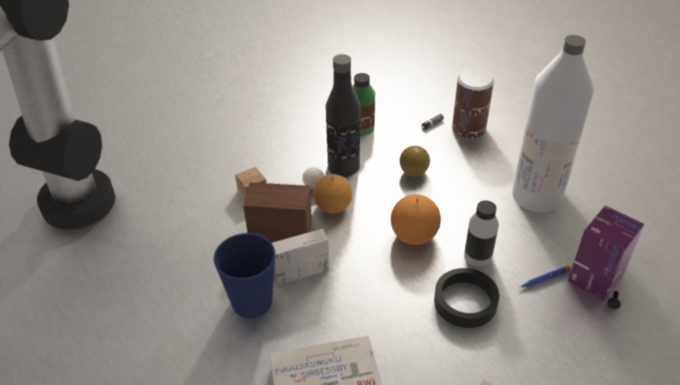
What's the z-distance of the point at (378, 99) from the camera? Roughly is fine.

Roughly 1457 millimetres.

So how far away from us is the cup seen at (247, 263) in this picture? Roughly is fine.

Roughly 1080 millimetres.

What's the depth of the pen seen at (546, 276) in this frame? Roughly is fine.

Roughly 1105 millimetres.

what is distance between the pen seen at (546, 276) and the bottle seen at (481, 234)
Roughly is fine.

Roughly 126 millimetres.

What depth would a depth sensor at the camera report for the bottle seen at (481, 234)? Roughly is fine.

Roughly 1083 millimetres.

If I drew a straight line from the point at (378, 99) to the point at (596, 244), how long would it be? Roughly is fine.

Roughly 582 millimetres.

